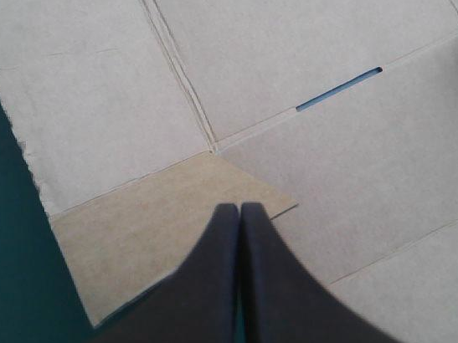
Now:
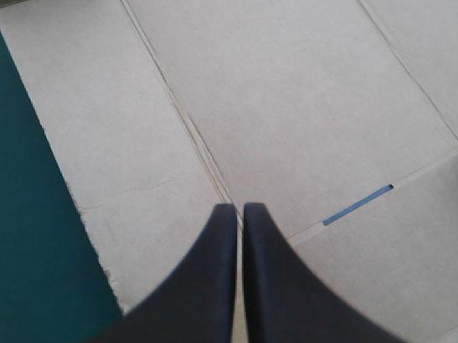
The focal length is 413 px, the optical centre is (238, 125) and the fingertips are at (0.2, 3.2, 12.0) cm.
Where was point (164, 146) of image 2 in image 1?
[107, 8]
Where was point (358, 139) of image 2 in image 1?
[346, 14]
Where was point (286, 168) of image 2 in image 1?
[257, 45]
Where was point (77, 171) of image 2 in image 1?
out of view
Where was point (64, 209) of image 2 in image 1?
out of view
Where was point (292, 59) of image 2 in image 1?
out of view
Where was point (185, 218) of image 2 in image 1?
[128, 93]
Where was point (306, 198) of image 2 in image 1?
[279, 80]
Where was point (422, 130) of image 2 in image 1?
[422, 7]
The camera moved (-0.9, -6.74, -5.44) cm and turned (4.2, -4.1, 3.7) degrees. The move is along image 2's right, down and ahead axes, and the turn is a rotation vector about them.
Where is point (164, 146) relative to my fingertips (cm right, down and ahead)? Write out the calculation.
In image 1: (107, 8)
Lens distortion: small
With the camera's turn undone = (107, 8) rotated by (-4.2, 4.1, -3.7) degrees = (135, 49)
Shift in y = 49 - 146 = -97 px
Pixels from centre = 49 - 125 = -76 px
Depth = (focal length × move down - pixels from centre × move ahead) / shift = (413 × (-6.74) - (-76) × (-5.44)) / (-97) = (-2783.62 - 413.44) / (-97) = -3197.06 / (-97) = 33.0 cm
Right of the camera = (x - centre x) × depth / focal length = (164 - 238) × 33.0 / 413 = -5.9 cm
Down from the camera = (y - centre y) × depth / focal length = (146 - 125) × 33.0 / 413 = 1.7 cm
From the fingertips = (right, down, depth) - fingertips = (-5.9, 1.7, 33.0) - (0.2, 3.2, 12.0) = (-6.1, -1.5, 21.0) cm
Between the fingers? no
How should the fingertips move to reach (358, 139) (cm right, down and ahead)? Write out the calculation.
In image 1: (346, 14)
Lens distortion: small
With the camera's turn undone = (346, 14) rotated by (-4.2, 4.1, -3.7) degrees = (369, 36)
Shift in y = 36 - 139 = -103 px
Pixels from centre = 36 - 125 = -89 px
Depth = (focal length × move down - pixels from centre × move ahead) / shift = (413 × (-6.74) - (-89) × (-5.44)) / (-103) = (-2783.62 - 484.16) / (-103) = -3267.78 / (-103) = 31.7 cm
Right of the camera = (x - centre x) × depth / focal length = (358 - 238) × 31.7 / 413 = 9.2 cm
Down from the camera = (y - centre y) × depth / focal length = (139 - 125) × 31.7 / 413 = 1.1 cm
From the fingertips = (right, down, depth) - fingertips = (9.2, 1.1, 31.7) - (0.2, 3.2, 12.0) = (9.0, -2.1, 19.7) cm
Between the fingers? no
